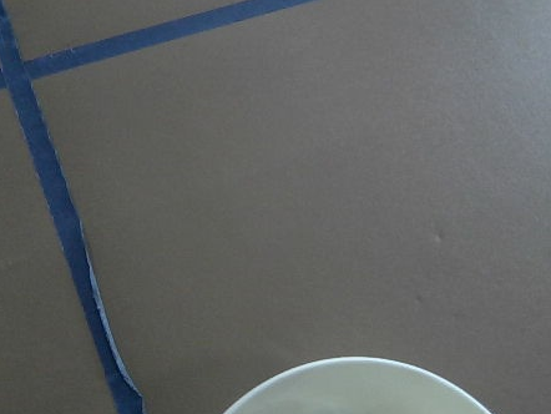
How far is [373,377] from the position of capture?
185mm

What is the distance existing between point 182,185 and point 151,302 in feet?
0.164

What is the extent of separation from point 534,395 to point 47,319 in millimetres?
189

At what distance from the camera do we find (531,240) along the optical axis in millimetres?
251

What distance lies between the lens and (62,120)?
0.794ft

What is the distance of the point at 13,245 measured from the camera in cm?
22.1

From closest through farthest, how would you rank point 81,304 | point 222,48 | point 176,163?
1. point 81,304
2. point 176,163
3. point 222,48

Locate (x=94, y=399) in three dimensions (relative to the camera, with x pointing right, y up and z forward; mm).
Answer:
(-65, -69, 205)

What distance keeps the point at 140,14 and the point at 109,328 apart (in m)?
0.143

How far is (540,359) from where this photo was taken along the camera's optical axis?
0.762ft

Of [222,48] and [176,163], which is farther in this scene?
[222,48]

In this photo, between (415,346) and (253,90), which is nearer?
(415,346)

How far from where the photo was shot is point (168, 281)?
22.4 centimetres

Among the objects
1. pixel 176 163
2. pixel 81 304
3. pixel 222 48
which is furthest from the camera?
pixel 222 48

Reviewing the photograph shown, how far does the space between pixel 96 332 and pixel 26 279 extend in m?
0.033

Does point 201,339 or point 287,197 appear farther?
point 287,197

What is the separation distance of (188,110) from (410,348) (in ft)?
0.444

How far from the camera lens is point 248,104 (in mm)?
257

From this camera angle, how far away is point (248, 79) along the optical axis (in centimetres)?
26.2

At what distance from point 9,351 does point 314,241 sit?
12.2cm

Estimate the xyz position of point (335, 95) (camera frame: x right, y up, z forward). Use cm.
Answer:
(2.7, 5.1, 26.5)

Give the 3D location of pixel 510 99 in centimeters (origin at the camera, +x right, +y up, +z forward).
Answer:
(11.2, 5.1, 27.7)

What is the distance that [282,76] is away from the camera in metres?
0.265
